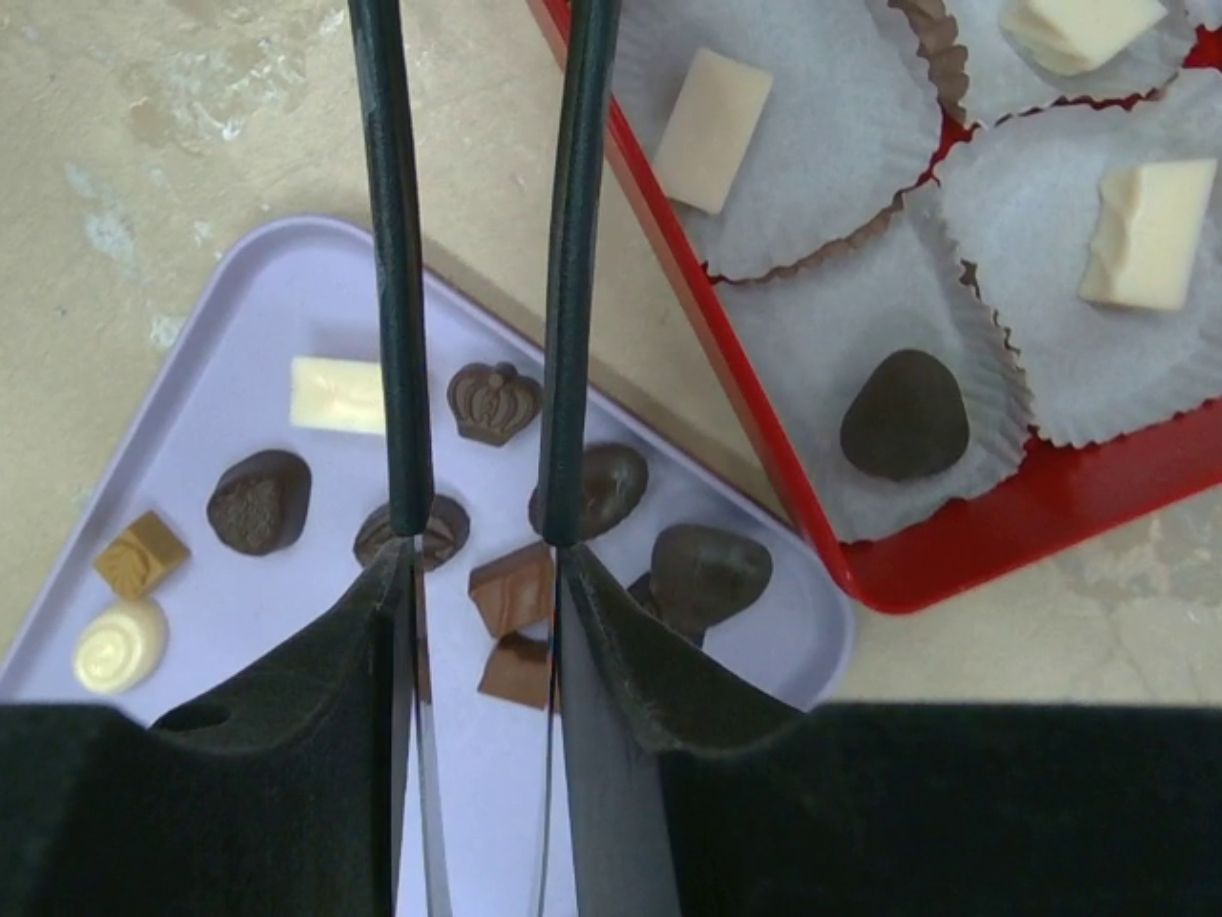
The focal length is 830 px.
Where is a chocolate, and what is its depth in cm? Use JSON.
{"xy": [905, 425], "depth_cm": 21.5}
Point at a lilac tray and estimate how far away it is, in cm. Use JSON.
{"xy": [287, 304], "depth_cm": 25.1}
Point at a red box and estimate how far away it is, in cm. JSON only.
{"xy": [1079, 491], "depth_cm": 19.8}
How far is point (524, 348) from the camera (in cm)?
23.5
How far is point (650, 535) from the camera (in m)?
0.251
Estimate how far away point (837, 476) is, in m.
0.240
